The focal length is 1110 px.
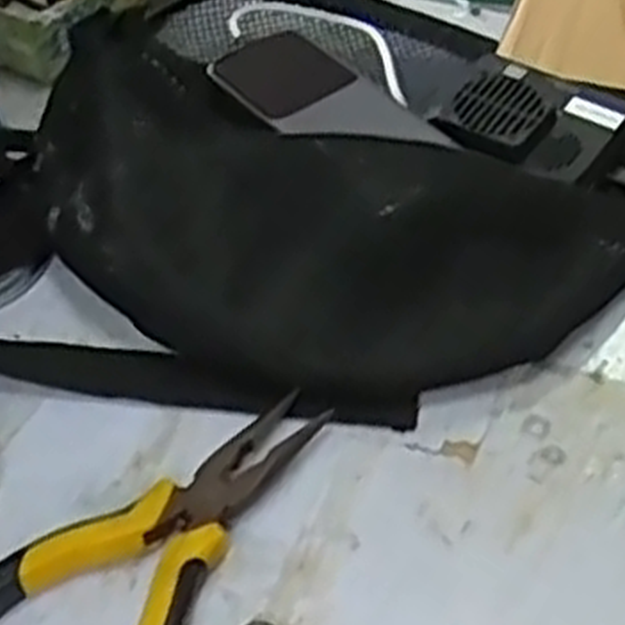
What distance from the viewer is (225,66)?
0.502m

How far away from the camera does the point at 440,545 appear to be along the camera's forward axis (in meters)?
0.396

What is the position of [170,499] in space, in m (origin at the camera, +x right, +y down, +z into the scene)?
(-0.050, 0.065, 0.394)

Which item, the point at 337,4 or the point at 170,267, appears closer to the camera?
the point at 170,267

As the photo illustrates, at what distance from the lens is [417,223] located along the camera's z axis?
43.3 cm

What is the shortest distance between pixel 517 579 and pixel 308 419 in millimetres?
98

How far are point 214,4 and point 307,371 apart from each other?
0.789 ft

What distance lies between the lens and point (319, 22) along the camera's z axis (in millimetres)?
578

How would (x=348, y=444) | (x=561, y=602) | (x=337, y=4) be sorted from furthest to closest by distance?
(x=337, y=4) → (x=348, y=444) → (x=561, y=602)

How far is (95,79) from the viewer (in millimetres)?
450

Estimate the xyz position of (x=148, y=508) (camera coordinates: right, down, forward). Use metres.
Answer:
(-0.057, 0.067, 0.391)

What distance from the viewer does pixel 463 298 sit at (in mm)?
436

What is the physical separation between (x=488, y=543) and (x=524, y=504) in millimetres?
20

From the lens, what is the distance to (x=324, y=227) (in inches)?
17.09

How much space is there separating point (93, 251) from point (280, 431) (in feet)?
0.344

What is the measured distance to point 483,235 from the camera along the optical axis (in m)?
0.438

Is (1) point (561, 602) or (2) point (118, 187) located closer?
(1) point (561, 602)

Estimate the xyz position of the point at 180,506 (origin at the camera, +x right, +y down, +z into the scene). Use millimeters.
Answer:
(-46, 67, 396)

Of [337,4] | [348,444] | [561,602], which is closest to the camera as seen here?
[561,602]

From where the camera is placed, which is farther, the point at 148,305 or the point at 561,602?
the point at 148,305

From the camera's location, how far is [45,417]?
436mm

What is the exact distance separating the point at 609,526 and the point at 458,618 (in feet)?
0.212

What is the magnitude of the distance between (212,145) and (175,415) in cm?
11.5
